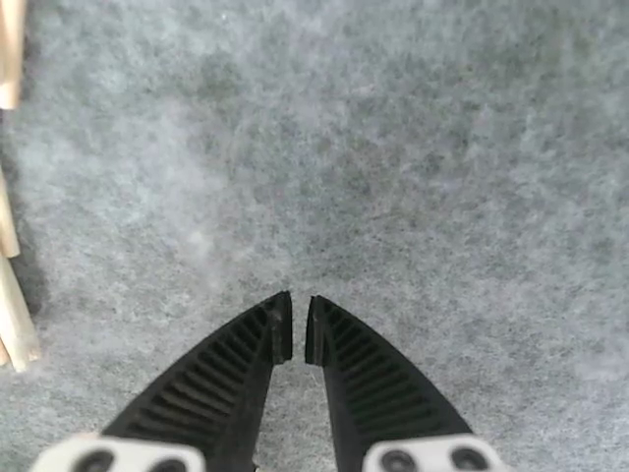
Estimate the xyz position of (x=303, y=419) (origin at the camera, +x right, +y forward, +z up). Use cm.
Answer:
(-0.8, 16.2, -6.6)

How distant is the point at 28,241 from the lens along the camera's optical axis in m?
0.14

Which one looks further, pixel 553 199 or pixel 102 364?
pixel 102 364

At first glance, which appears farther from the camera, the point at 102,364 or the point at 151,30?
the point at 102,364

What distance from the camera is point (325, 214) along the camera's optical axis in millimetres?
129

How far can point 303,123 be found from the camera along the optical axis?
0.12 metres

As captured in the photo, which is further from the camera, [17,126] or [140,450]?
[17,126]

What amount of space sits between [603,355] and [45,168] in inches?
7.21

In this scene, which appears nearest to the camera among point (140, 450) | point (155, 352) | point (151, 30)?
point (140, 450)

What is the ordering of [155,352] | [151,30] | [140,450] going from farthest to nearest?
[155,352]
[151,30]
[140,450]

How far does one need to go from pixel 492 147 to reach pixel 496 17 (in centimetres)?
3.2

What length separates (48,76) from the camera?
116 mm

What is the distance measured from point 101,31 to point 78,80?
14 millimetres

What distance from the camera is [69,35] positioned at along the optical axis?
0.11 metres

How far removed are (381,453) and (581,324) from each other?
10.1 centimetres

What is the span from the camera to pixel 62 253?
13.6 cm

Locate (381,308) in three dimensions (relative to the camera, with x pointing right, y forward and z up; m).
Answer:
(0.019, 0.142, -0.023)

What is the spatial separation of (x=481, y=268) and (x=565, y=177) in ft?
0.11

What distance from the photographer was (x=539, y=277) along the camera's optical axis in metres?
0.14

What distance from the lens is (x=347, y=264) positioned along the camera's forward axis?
13.6 centimetres

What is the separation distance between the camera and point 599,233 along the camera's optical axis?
13.0cm

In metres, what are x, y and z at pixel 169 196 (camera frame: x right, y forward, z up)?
(-0.045, 0.128, 0.012)
